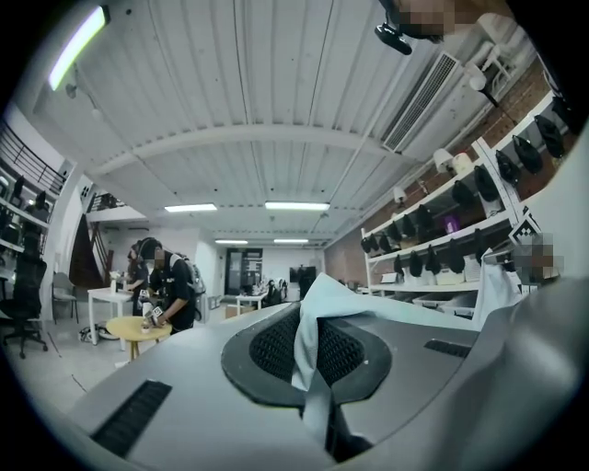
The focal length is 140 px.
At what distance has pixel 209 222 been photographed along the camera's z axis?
155.47 inches

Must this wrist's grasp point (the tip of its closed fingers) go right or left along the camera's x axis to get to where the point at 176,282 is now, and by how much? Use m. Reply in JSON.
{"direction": "left", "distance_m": 1.095}

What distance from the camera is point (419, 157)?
135.7cm

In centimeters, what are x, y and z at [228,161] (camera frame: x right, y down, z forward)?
(-106.2, -112.0, 186.6)

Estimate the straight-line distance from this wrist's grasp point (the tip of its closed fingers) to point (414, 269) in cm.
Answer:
159.3

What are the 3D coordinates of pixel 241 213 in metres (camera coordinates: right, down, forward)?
(-1.503, -0.546, 3.537)

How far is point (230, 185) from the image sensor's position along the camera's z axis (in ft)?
7.90

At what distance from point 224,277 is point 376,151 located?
5932 mm

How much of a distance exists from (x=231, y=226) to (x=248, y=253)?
1.41 metres

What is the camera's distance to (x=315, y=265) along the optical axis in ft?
18.02

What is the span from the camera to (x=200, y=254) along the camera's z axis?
4.09m

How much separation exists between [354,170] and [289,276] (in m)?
4.30

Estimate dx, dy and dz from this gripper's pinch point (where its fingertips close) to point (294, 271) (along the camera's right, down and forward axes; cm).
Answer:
(-12.9, 140.7, 519.3)

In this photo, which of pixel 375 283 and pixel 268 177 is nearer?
pixel 268 177

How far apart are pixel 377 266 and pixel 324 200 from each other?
1.88 m

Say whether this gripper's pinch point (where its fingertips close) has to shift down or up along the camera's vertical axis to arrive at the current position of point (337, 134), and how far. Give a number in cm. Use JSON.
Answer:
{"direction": "up", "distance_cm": 124.0}

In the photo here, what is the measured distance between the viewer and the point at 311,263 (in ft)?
18.05

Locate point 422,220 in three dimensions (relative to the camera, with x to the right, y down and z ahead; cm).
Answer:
(117.8, -13.3, 105.6)

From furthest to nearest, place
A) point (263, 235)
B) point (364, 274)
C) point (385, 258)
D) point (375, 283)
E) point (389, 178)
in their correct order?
point (263, 235)
point (364, 274)
point (375, 283)
point (389, 178)
point (385, 258)

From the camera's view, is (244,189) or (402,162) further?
(244,189)

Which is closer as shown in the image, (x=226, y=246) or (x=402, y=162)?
(x=402, y=162)

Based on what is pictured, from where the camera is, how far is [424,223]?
1.04 meters

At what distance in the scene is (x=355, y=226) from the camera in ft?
12.02

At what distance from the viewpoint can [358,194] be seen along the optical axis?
2843mm

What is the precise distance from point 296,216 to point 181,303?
10.680 ft

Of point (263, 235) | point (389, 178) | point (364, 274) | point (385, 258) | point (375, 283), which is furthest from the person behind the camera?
point (263, 235)

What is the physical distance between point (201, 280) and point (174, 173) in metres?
2.01
